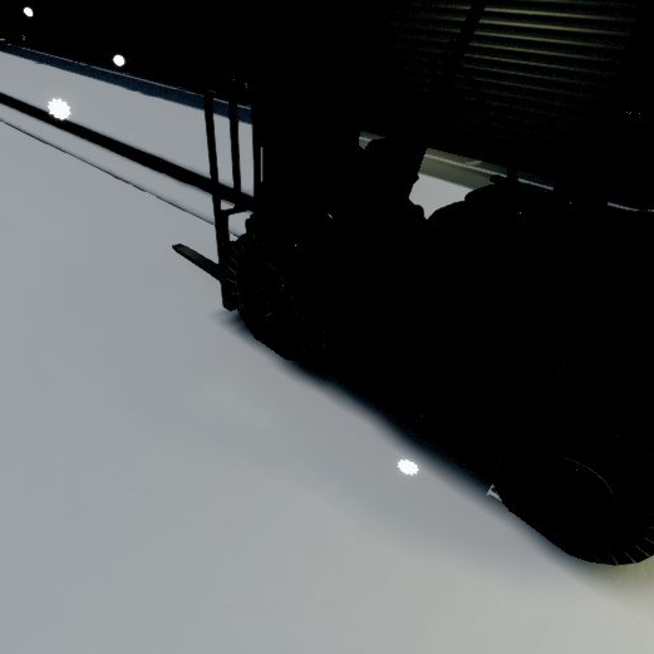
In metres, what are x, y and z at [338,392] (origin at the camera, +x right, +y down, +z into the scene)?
(0.07, 0.36, 2.20)

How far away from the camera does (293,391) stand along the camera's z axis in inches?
85.7

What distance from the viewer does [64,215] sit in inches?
153

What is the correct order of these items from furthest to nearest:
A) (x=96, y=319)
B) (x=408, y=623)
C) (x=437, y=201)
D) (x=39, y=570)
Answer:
1. (x=437, y=201)
2. (x=96, y=319)
3. (x=39, y=570)
4. (x=408, y=623)

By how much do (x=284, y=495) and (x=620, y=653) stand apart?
1294 mm

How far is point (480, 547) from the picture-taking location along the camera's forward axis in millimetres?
1543

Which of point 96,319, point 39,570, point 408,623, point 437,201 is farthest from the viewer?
point 437,201

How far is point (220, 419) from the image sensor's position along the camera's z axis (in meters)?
1.99

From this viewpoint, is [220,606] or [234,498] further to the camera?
[234,498]

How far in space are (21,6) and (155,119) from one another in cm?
1248

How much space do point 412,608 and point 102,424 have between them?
60.7 inches

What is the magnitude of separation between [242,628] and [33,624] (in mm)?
633

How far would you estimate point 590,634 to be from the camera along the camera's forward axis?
1299 millimetres

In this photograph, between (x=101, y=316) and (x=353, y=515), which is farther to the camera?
(x=101, y=316)

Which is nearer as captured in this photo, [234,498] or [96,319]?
[234,498]

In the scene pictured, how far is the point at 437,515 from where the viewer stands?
1641 millimetres

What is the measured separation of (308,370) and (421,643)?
1.38 metres

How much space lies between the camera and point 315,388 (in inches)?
87.5

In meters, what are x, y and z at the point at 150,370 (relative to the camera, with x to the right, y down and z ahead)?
(-0.95, 0.24, 2.26)

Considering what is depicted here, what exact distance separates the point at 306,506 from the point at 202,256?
226cm

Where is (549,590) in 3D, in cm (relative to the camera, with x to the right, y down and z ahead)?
(82, 97, 141)

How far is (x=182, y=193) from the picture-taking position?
4.39m

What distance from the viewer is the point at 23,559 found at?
4.74 ft
